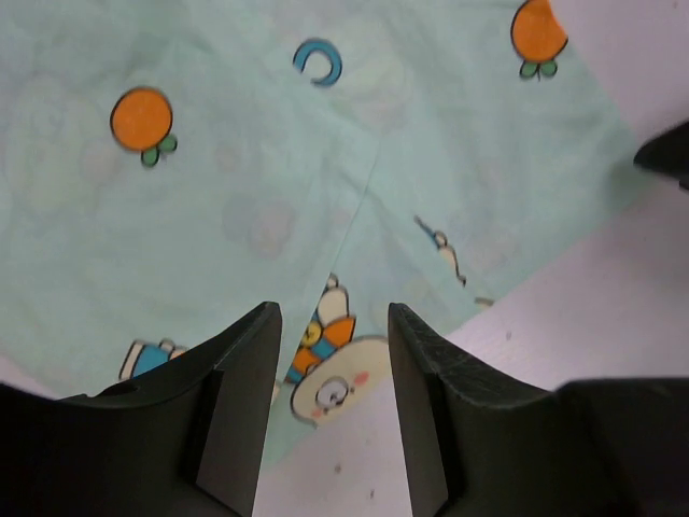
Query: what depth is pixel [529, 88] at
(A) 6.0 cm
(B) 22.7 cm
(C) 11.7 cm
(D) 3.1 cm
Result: B
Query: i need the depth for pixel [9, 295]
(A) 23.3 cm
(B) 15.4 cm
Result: A
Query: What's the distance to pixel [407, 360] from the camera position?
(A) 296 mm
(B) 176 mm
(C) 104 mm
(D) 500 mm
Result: C
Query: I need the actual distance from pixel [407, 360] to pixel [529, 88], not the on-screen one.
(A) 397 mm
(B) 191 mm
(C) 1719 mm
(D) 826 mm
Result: B
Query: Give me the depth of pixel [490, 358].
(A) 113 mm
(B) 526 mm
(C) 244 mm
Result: C
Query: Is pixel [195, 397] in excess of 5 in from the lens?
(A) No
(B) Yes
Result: A
